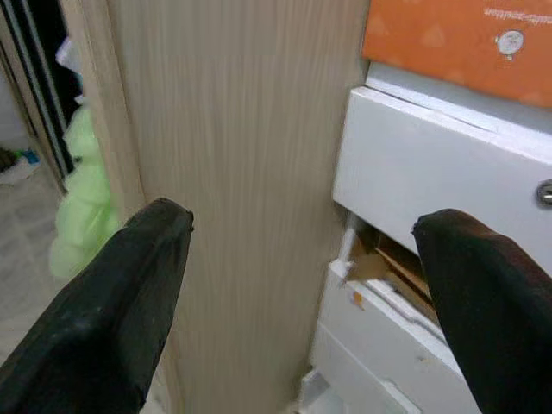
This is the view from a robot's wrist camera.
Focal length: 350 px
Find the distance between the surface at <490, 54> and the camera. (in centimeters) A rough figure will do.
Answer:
28 centimeters.
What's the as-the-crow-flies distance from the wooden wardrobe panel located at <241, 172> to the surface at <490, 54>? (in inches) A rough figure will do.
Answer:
9 inches.
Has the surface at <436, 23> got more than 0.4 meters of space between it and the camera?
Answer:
Nope.
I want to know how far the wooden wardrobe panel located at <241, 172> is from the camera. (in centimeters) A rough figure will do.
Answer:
34 centimeters.
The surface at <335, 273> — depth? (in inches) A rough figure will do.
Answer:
21 inches.
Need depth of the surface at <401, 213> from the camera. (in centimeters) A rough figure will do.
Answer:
39 centimeters.
